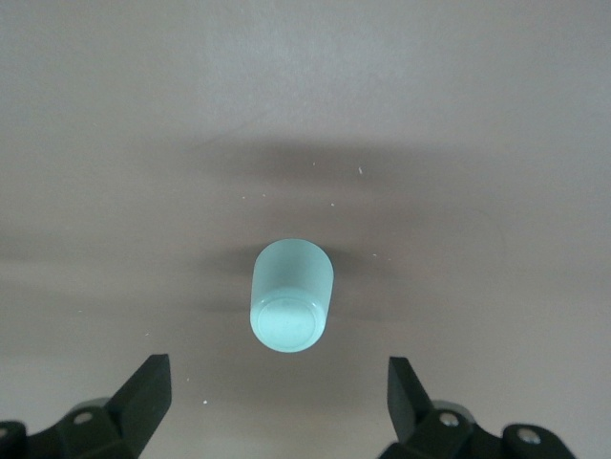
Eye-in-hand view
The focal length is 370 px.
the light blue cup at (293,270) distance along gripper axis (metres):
0.135
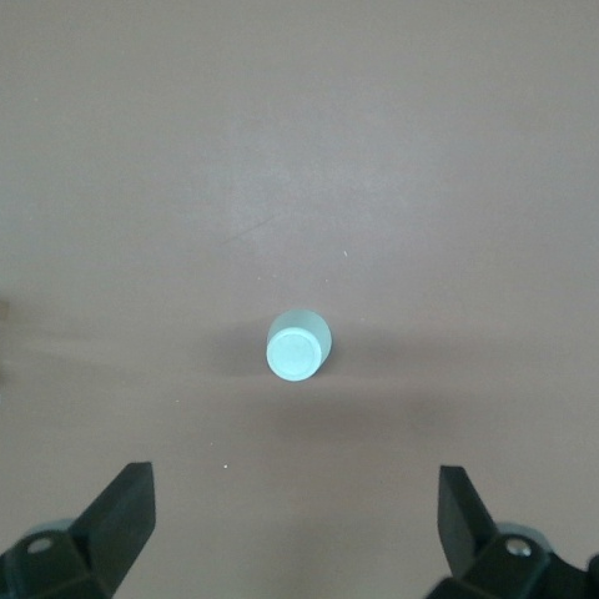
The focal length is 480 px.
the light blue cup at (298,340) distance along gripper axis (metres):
0.329
